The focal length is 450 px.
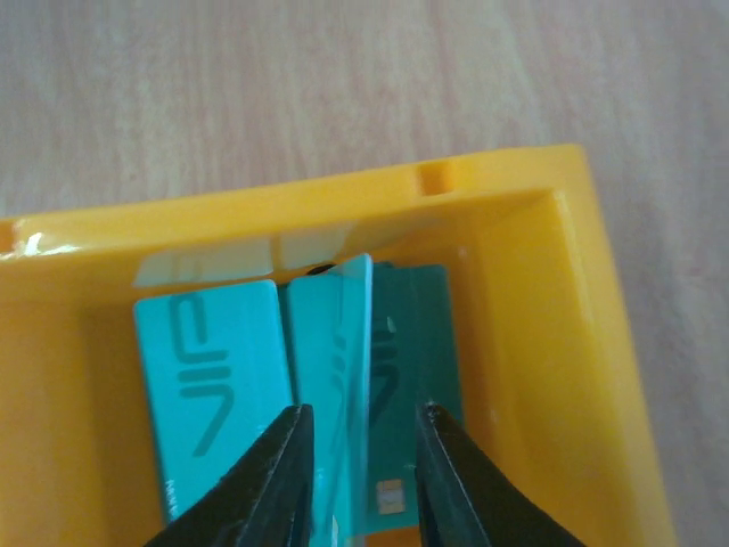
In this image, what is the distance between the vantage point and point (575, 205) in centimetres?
9.4

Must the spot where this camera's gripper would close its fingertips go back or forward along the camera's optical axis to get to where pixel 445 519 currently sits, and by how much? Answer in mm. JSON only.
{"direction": "back", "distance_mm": 22}

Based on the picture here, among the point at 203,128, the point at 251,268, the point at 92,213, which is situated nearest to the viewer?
the point at 92,213

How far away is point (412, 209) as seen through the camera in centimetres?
9.4

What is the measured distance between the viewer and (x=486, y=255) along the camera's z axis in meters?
0.14

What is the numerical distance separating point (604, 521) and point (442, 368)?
0.208ft

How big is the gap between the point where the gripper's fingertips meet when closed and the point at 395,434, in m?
0.06

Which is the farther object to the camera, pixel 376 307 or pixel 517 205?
pixel 376 307

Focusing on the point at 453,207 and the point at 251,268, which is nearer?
the point at 453,207

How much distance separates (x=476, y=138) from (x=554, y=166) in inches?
3.47

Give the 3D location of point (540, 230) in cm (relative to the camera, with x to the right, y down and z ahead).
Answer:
(4.1, -0.9, 10.3)

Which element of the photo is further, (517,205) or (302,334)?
(302,334)

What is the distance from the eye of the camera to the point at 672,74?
184mm

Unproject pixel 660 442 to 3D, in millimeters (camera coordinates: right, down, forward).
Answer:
(115, 67, 171)

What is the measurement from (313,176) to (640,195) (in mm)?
131

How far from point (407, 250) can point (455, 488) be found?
0.10m

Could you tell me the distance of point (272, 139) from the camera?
17.3 cm

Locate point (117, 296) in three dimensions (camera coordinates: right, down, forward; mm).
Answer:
(-83, 9, 152)

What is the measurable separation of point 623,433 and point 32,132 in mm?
212

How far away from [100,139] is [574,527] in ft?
0.65

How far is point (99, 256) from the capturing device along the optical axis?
93 millimetres

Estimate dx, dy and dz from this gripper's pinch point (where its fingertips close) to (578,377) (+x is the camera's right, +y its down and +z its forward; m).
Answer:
(0.048, -0.010, 0.004)

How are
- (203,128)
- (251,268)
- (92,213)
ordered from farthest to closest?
(203,128) > (251,268) > (92,213)

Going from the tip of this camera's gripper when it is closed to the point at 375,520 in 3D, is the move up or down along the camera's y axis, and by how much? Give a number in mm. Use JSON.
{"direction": "down", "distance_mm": 48}

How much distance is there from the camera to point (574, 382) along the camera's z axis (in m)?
0.10

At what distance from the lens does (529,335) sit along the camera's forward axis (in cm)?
11.9

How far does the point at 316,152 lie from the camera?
173mm
